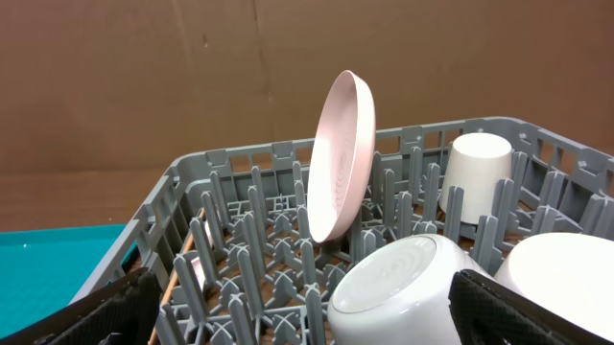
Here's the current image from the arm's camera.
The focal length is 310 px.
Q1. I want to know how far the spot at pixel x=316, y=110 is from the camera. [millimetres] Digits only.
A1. 595

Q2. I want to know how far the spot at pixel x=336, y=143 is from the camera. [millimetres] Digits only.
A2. 395

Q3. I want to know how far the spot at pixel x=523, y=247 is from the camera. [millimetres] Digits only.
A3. 226

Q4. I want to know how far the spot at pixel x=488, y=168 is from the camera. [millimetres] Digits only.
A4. 321

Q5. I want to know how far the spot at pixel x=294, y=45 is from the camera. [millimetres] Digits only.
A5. 547

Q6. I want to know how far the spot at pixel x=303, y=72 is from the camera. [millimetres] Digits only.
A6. 566

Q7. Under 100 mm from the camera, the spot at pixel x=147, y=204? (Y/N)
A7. N.

